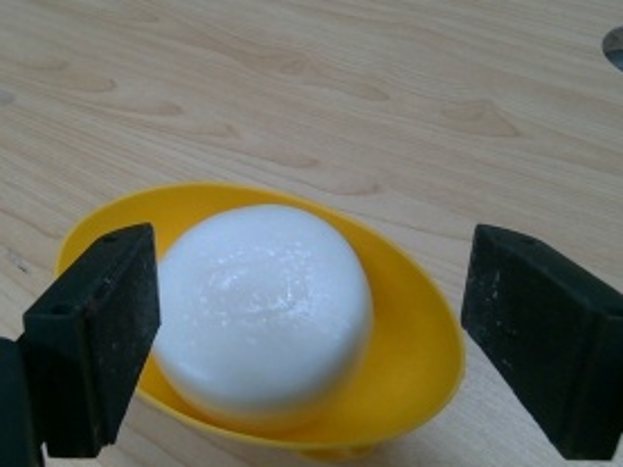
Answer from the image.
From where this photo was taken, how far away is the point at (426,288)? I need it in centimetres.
14.6 centimetres

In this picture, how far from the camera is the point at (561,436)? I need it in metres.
0.077 metres

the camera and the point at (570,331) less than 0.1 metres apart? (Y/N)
Y

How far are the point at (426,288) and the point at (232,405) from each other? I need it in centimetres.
6.5 centimetres

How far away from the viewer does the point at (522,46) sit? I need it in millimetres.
285 millimetres

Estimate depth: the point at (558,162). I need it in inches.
9.4 inches

